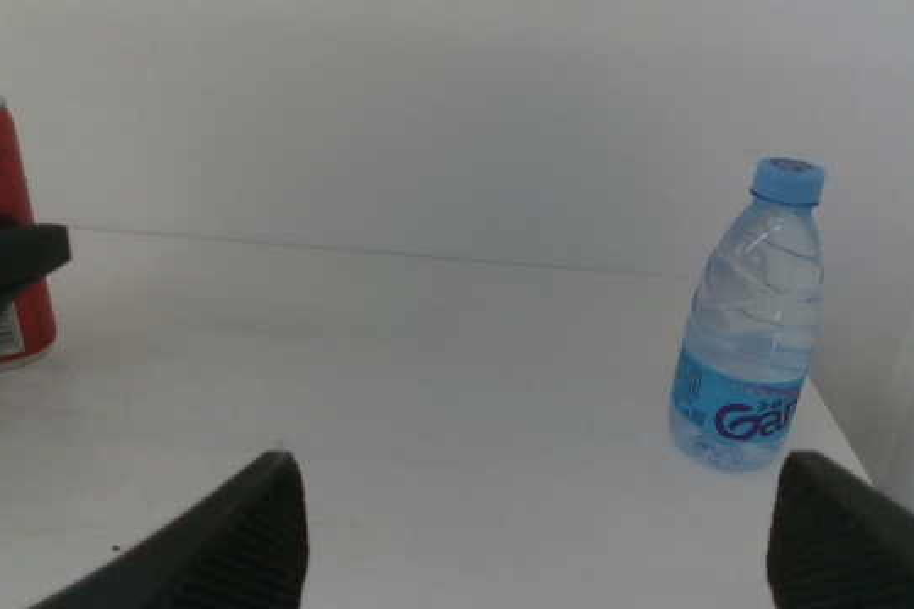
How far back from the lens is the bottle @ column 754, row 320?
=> 371 mm
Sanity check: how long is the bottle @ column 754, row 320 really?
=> 163 mm
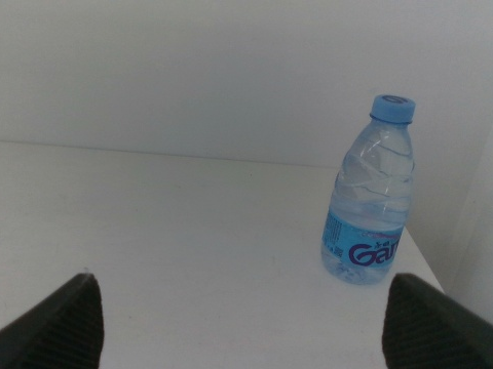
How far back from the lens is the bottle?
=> 372 mm
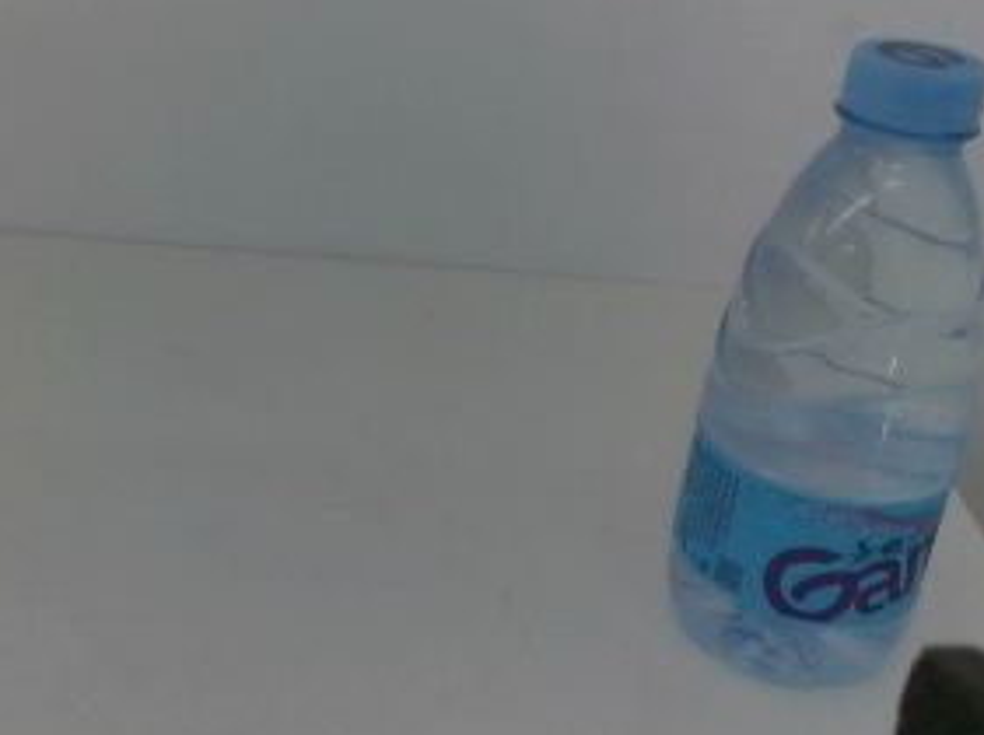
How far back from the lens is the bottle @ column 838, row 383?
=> 372 mm
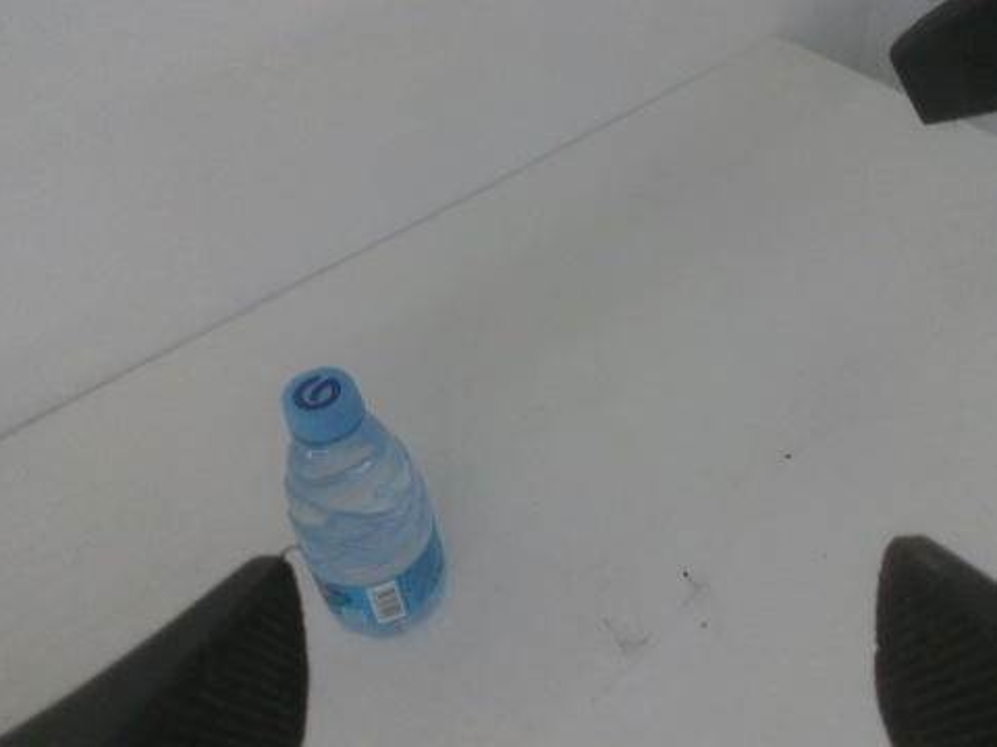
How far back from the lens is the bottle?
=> 410 mm
